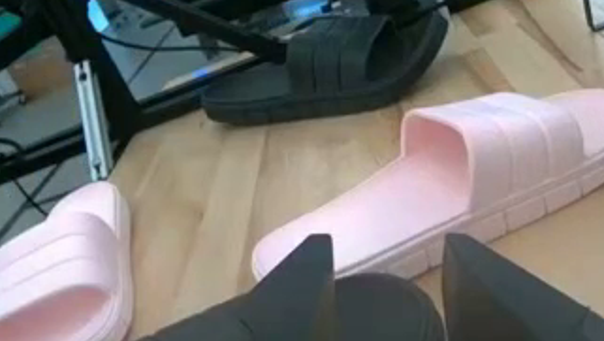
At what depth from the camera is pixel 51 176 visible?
31.46 inches

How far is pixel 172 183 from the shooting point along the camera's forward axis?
23.86 inches

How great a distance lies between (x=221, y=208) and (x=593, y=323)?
1.514ft

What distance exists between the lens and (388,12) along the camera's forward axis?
624mm

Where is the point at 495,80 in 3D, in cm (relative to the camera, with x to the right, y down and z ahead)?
(17.0, -7.9, 51.9)

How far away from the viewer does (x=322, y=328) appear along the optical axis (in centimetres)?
7.8

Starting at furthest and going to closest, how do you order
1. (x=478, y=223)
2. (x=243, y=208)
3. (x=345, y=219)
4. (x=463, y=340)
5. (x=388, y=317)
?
(x=243, y=208) > (x=345, y=219) > (x=478, y=223) > (x=388, y=317) > (x=463, y=340)

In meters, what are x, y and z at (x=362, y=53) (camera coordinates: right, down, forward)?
(0.055, -0.106, 0.546)

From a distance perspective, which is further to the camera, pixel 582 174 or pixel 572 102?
pixel 572 102

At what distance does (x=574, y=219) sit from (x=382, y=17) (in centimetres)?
30.8

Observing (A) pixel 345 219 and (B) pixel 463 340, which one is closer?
(B) pixel 463 340

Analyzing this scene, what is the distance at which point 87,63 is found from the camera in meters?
0.736

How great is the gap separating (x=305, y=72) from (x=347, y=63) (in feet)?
0.147

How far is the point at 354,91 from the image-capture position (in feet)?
1.809

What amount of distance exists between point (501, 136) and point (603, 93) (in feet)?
0.325

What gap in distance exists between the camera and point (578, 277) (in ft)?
0.978

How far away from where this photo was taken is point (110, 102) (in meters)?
0.763

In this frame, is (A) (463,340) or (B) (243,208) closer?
(A) (463,340)

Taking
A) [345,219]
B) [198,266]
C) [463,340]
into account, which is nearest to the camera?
[463,340]

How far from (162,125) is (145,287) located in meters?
0.354

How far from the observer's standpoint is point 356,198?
39.5cm

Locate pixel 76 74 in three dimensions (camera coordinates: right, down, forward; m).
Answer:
(-0.270, -0.116, 0.742)
